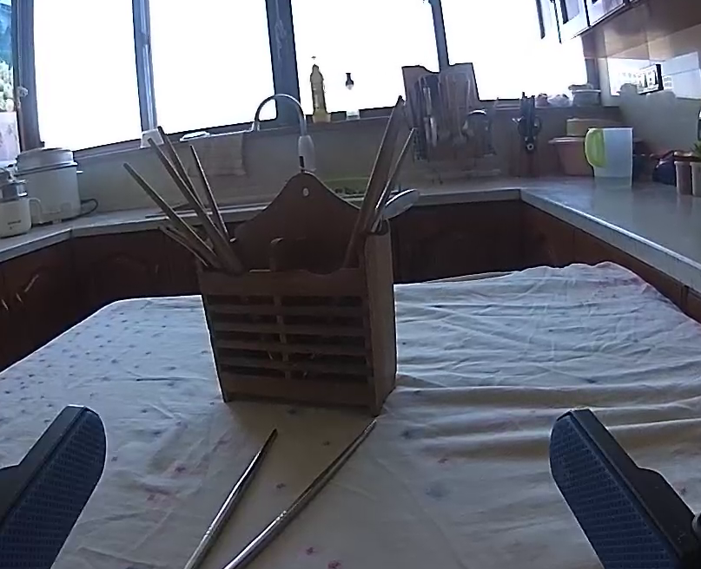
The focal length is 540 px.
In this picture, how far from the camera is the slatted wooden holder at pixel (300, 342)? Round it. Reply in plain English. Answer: The slatted wooden holder at pixel (300, 342) sits 16 inches from the camera.
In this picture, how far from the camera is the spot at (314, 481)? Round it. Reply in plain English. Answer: The spot at (314, 481) sits 13 inches from the camera.
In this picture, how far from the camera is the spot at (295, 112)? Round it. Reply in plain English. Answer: The spot at (295, 112) sits 79 inches from the camera.
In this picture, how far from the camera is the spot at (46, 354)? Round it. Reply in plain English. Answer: The spot at (46, 354) sits 23 inches from the camera.
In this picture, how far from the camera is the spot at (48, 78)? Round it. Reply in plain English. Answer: The spot at (48, 78) sits 87 inches from the camera.
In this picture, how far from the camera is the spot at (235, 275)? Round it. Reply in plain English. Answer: The spot at (235, 275) sits 16 inches from the camera.
